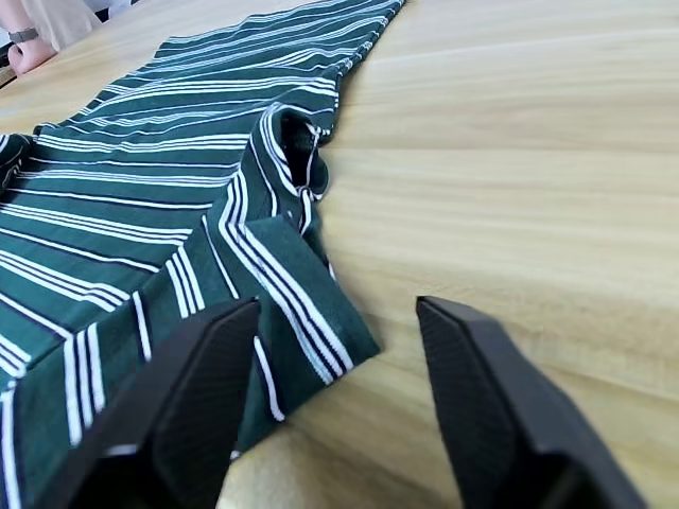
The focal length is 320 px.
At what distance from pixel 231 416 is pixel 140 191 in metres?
0.177

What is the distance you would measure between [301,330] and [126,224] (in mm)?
138

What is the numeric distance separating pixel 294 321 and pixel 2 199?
12.35 inches

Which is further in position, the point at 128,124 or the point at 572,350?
the point at 128,124

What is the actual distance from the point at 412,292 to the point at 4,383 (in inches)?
6.94

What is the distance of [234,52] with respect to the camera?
0.300 m

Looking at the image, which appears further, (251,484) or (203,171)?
(203,171)

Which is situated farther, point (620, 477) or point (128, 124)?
point (128, 124)

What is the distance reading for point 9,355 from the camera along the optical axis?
0.481 ft

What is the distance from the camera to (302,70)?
0.228m

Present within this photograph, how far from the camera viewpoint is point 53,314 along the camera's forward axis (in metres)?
0.155

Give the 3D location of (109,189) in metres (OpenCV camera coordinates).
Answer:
(-0.152, -0.056, 0.213)

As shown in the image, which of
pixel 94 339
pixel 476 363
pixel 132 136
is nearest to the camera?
pixel 476 363

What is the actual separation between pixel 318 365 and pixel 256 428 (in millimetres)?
27

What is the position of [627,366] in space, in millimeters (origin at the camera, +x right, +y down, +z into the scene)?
(73, 23, 81)

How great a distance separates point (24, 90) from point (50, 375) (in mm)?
733

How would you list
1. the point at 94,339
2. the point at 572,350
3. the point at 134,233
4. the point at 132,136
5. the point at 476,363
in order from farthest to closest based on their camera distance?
1. the point at 132,136
2. the point at 134,233
3. the point at 94,339
4. the point at 572,350
5. the point at 476,363

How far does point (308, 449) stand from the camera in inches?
3.76

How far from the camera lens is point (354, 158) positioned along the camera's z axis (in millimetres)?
161

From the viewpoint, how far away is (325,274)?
117 millimetres

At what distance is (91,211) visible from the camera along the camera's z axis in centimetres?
20.3

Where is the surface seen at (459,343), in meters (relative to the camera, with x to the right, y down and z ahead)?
(0.026, 0.015, 0.071)

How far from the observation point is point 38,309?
0.161 m
